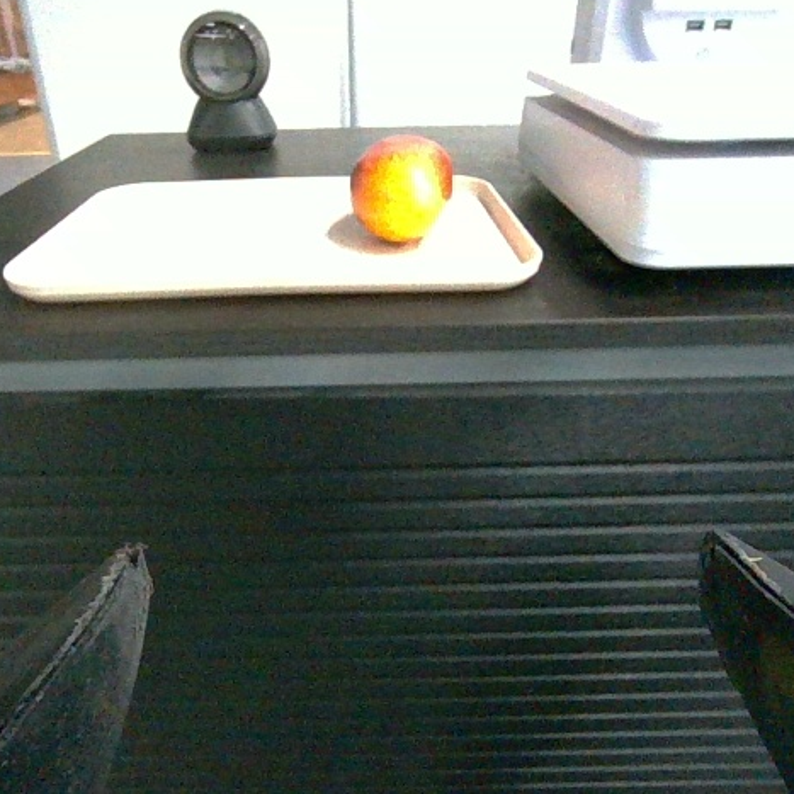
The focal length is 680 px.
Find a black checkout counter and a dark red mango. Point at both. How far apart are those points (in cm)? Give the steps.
Black checkout counter: at (310, 490), depth ≈ 37.7 cm
Dark red mango: at (400, 187), depth ≈ 40.2 cm
Offset across the image ≈ 18.3 cm
Depth offset = 40.2 − 37.7 = 2.5 cm
Straight-line distance = √(offset across the image² + depth offset²) = √(18.3² + 2.5²) = 18.5 cm
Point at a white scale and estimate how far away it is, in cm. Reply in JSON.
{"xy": [720, 167], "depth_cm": 32.2}
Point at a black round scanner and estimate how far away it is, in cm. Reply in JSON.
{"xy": [226, 80], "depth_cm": 71.5}
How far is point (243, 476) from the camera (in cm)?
37.3
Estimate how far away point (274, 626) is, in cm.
42.2
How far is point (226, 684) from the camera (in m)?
0.444
